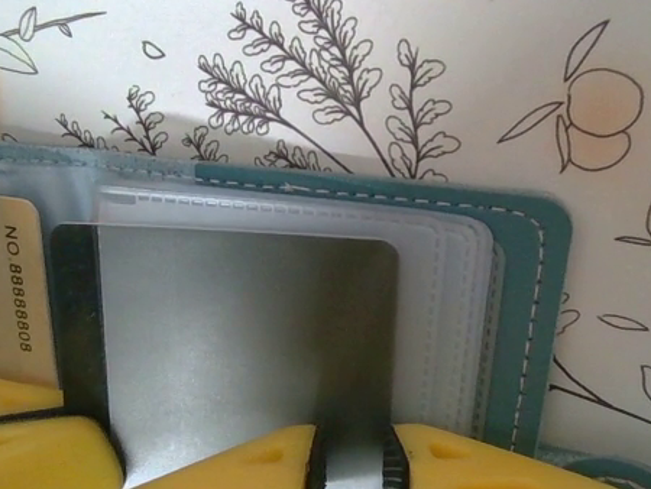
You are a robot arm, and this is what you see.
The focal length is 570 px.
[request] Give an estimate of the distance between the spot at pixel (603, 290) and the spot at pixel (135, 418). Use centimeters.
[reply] about 8.0 cm
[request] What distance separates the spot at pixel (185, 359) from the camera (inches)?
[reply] about 3.7 in
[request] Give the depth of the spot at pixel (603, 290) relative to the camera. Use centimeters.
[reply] about 7.9 cm
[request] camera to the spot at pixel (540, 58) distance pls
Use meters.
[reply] about 0.073 m
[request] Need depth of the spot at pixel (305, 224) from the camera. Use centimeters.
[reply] about 8.5 cm
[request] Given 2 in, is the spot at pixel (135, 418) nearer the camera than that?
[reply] no
